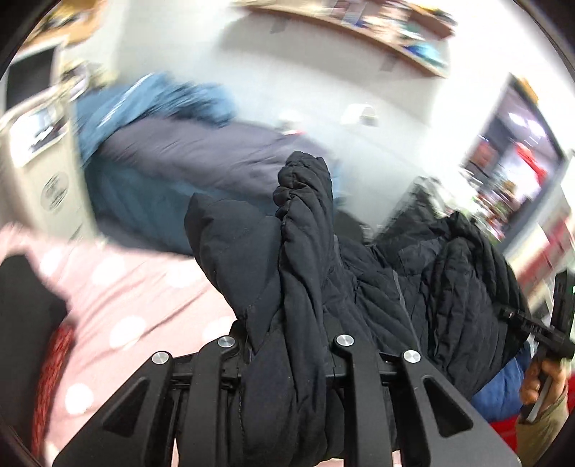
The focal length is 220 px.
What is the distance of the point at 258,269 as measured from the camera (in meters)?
0.092

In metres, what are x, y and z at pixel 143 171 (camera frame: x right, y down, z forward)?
(-0.679, -0.332, 0.837)

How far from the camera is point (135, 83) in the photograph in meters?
0.878

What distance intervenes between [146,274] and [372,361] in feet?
1.661

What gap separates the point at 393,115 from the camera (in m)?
1.048

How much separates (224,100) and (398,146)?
1.115 metres

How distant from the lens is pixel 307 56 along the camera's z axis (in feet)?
3.175

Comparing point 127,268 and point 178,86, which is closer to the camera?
point 127,268

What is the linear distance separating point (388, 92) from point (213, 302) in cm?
136.0

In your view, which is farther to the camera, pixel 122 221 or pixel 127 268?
pixel 122 221

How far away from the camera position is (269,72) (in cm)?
108.1

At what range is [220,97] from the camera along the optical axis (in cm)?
111.8

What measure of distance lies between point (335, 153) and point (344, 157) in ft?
0.203

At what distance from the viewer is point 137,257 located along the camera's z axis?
17.54 inches

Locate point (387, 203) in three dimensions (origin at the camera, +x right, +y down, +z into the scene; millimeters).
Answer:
(682, -265, 1391)

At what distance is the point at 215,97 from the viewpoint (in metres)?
1.082

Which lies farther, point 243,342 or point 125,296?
point 125,296

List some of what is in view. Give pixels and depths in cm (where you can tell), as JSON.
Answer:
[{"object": "black quilted jacket", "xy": [301, 222], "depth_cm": 11.0}, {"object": "pink dotted bedspread", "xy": [125, 287], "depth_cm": 38.2}, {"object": "white cabinet", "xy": [38, 172]}]
